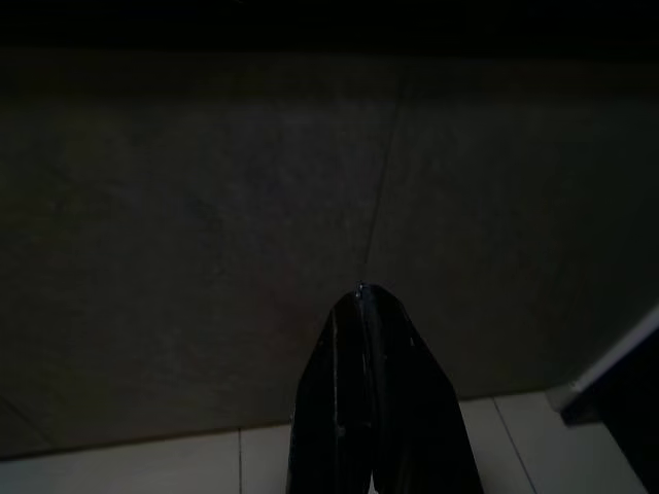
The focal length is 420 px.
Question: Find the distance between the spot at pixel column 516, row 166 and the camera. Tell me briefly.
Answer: It's about 403 millimetres away.

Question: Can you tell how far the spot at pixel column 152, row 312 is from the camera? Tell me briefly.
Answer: I'd estimate 465 millimetres.

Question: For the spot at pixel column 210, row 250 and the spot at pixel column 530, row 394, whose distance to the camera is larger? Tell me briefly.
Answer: The spot at pixel column 530, row 394.

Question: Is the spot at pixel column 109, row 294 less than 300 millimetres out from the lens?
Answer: No.

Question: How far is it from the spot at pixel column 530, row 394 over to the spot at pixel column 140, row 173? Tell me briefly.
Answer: approx 919 millimetres

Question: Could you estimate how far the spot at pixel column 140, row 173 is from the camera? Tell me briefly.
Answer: I'd estimate 338 millimetres.

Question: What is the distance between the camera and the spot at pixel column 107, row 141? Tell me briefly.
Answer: Estimated at 313 millimetres.

